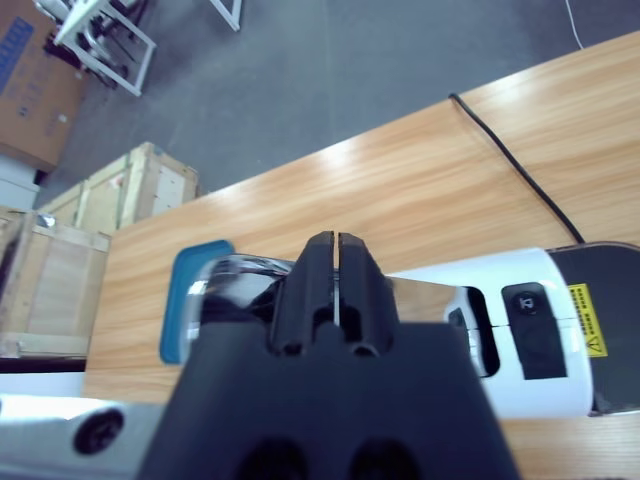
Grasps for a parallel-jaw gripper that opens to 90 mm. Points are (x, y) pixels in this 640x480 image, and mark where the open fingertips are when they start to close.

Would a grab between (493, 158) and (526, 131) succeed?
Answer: No

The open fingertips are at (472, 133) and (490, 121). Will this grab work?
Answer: Yes

